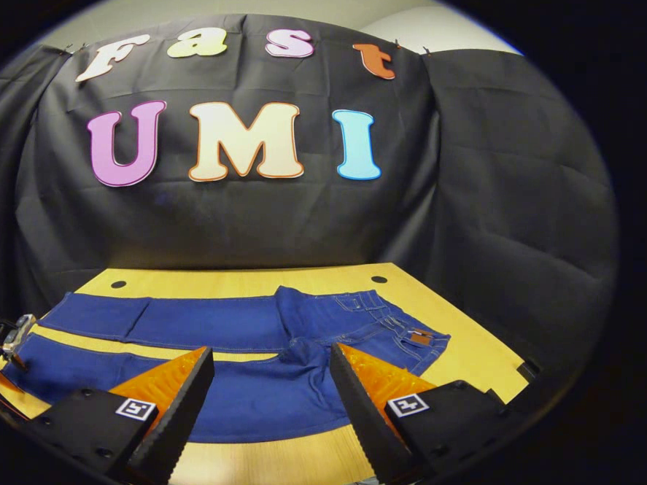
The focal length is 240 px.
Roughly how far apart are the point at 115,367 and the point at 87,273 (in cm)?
65.8

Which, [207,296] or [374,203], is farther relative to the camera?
[374,203]

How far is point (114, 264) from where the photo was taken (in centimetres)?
59.7

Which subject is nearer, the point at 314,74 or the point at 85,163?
the point at 85,163

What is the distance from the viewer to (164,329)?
14.93 inches

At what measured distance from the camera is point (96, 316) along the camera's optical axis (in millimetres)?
339

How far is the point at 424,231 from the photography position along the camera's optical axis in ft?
3.439

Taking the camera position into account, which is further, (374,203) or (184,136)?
(374,203)

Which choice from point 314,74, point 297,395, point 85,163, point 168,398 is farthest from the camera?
point 314,74

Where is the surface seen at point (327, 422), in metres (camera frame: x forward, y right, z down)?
(0.229, 0.024, 0.272)

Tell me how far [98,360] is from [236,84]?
94.3cm

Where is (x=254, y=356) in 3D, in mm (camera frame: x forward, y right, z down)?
(354, -110, 226)

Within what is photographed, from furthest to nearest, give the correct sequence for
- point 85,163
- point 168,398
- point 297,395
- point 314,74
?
point 314,74
point 85,163
point 297,395
point 168,398

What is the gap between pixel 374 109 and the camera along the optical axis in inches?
31.40

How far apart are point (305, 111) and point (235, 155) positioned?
0.300m

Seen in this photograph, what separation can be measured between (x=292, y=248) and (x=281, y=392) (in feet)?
1.896

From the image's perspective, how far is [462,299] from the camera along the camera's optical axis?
0.944 m

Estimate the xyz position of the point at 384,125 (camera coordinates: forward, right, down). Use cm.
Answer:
(83.2, 27.2, -52.9)

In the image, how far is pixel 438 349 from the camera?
0.382 m

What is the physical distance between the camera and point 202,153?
60.7 cm

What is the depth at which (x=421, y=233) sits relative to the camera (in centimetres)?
104.1

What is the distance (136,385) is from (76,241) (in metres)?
0.897

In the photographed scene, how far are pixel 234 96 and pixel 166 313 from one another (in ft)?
2.504
